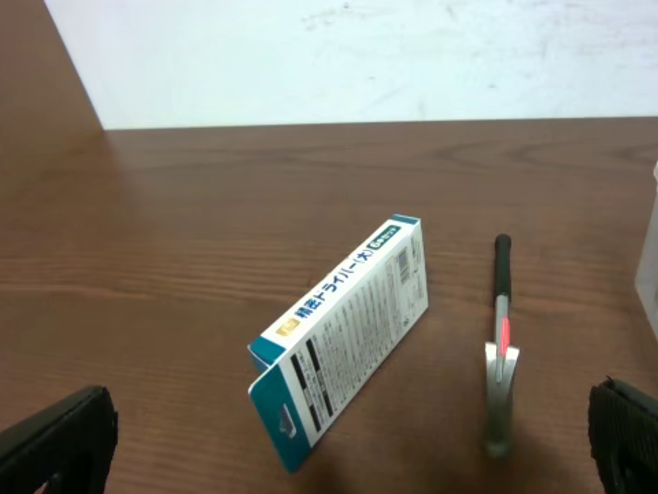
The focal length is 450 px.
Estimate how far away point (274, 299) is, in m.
0.353
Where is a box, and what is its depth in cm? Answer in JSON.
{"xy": [320, 350], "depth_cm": 23.0}
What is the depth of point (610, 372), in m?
0.273
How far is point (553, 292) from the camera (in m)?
0.331
